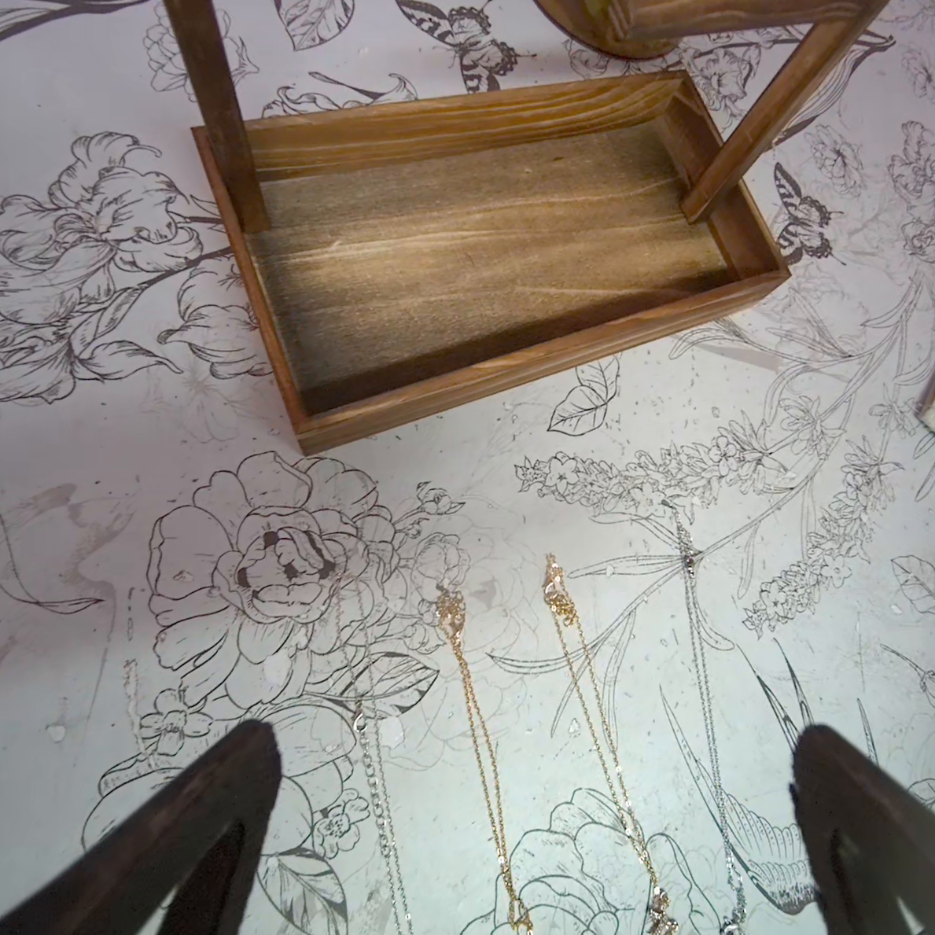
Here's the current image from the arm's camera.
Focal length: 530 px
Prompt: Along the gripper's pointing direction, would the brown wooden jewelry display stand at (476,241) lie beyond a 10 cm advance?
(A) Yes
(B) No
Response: (A) Yes

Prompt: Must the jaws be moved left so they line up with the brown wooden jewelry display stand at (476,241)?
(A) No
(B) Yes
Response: (B) Yes

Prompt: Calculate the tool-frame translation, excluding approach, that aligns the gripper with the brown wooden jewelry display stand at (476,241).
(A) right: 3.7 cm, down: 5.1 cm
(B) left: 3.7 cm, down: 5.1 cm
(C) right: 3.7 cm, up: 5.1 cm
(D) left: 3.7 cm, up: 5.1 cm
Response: (D) left: 3.7 cm, up: 5.1 cm

